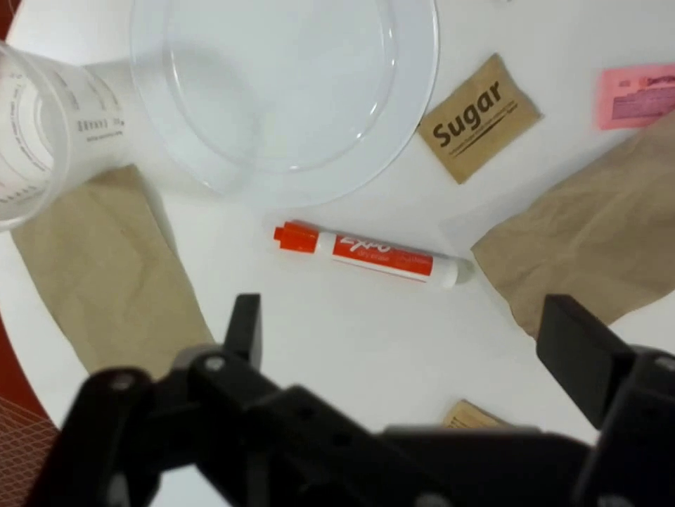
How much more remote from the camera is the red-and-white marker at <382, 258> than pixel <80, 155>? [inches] I'd say 3in.
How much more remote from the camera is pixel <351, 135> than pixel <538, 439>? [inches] I'd say 9in.
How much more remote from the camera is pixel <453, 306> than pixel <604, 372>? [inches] I'd say 9in.
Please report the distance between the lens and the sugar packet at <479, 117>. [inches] It's about 13in away.
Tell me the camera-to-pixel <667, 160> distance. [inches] About 13in from the camera.
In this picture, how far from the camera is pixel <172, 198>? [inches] The depth is 14in.
